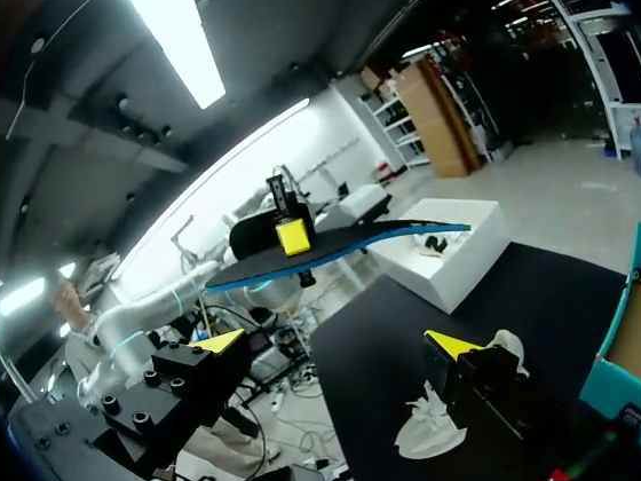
[request] Estimate how far from the lens the point at (216, 79) is. I need it in feet. Use a full sentence.
[reply] The point at (216, 79) appears at a camera distance of 5.6 ft.
[request] Depth reading at the point at (284, 143), in feet? Use a full sentence.
[reply] By my estimate, the point at (284, 143) is 14.7 ft from the camera.
[request] How much extra distance from the camera does the point at (363, 163) have compared with the point at (424, 427), in feet? Use a full sentence.
[reply] The depth offset of the point at (363, 163) relative to the point at (424, 427) is 14.7 ft.
[request] Tell me the distance from the viewpoint to the point at (156, 217). I need it in feet. Use a full sentence.
[reply] By my estimate, the point at (156, 217) is 14.0 ft from the camera.
[request] I want to know how far the point at (143, 252) is from the camera. I need it in feet. Use a full sentence.
[reply] The distance between the lens and the point at (143, 252) is 14.0 ft.
[request] The point at (137, 254): less than 6.2 ft from camera? Write 1 for yes and 0 for no.
[reply] 0
[request] Calculate the distance from the point at (424, 427) to the point at (363, 163). I need it in feet. Use a full sentence.
[reply] Going straight from the point at (424, 427) to the point at (363, 163) covers 16.1 ft.
